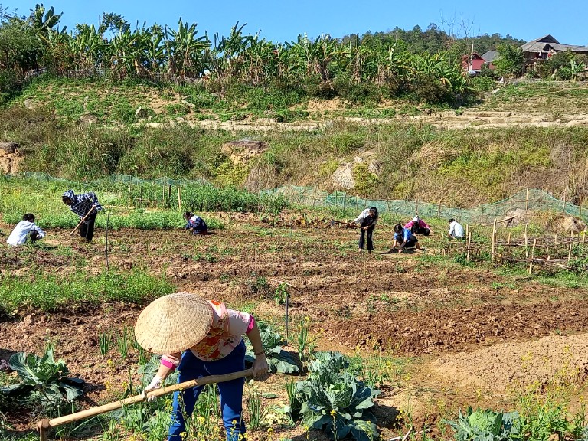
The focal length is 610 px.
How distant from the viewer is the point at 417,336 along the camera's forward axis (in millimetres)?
6223

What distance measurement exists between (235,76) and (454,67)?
39.4 feet

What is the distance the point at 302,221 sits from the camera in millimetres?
14455

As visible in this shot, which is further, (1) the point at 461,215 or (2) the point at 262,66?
(2) the point at 262,66

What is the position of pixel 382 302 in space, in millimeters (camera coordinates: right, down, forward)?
(1078, 1009, 7544)

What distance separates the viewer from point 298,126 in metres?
27.7

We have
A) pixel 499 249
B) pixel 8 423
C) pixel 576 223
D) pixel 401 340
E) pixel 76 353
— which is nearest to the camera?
pixel 8 423

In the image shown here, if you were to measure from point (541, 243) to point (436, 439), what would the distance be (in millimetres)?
8473

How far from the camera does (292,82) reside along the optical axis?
109ft

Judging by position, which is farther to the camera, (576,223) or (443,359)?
(576,223)

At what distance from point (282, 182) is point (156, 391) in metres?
19.5

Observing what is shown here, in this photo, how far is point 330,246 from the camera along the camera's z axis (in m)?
11.4

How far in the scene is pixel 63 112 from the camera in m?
31.1

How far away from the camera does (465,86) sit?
109 feet

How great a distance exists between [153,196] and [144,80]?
20.4 meters

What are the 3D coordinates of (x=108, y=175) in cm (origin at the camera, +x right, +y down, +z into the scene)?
(-731, -176, 2363)

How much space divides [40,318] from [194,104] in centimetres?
2769

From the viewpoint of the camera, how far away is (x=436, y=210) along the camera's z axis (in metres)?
16.7

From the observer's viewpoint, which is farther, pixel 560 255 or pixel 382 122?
pixel 382 122

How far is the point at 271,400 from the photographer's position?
4.45 metres

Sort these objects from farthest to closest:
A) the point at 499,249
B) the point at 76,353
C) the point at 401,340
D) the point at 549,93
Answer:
the point at 549,93 → the point at 499,249 → the point at 401,340 → the point at 76,353

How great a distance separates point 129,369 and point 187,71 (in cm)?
3293

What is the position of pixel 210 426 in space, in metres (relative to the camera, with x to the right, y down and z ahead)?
(-0.49, 1.19, 3.52)
